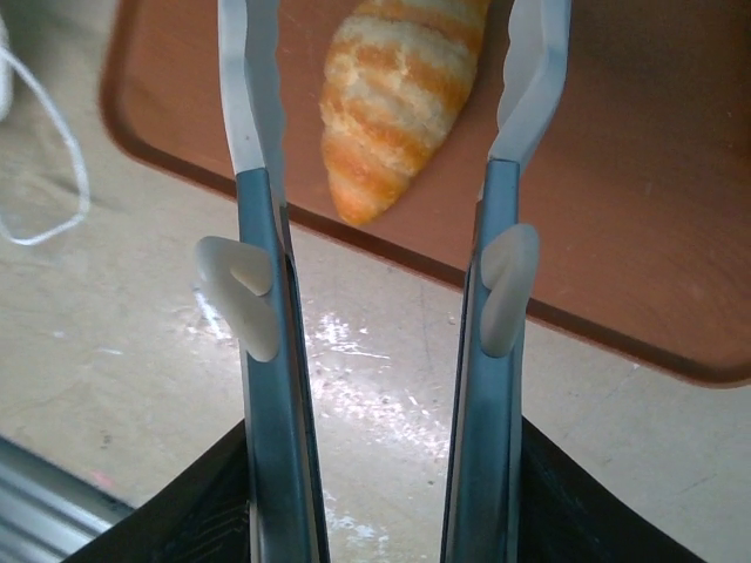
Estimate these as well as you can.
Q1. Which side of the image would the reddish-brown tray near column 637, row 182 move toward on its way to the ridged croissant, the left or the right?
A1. Left

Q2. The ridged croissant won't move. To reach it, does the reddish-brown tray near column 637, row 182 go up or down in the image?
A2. Up

